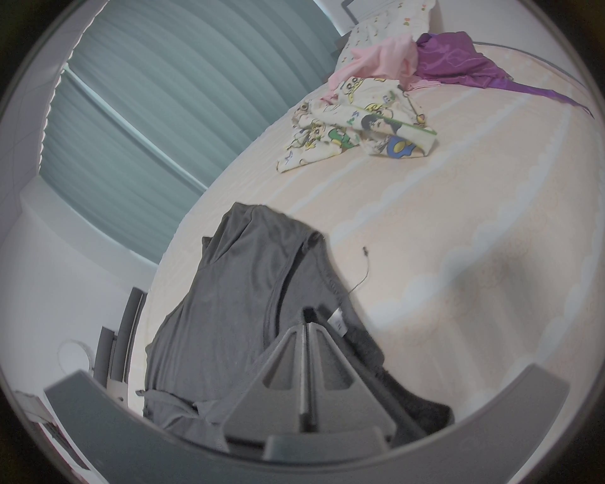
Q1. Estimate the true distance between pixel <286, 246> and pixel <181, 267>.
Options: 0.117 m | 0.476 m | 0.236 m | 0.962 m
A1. 0.476 m

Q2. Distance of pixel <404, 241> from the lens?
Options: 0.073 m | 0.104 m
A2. 0.104 m

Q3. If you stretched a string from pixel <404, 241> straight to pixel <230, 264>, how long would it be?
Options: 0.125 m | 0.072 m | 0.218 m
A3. 0.218 m

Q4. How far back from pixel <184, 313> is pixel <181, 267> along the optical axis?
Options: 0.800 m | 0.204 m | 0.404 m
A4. 0.204 m

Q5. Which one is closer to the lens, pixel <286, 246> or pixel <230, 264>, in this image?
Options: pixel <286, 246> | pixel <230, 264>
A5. pixel <286, 246>

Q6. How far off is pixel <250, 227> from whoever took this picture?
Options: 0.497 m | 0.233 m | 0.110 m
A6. 0.233 m

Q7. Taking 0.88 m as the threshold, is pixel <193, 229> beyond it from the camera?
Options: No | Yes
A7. No

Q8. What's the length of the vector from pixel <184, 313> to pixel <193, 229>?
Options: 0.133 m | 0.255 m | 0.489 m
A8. 0.489 m

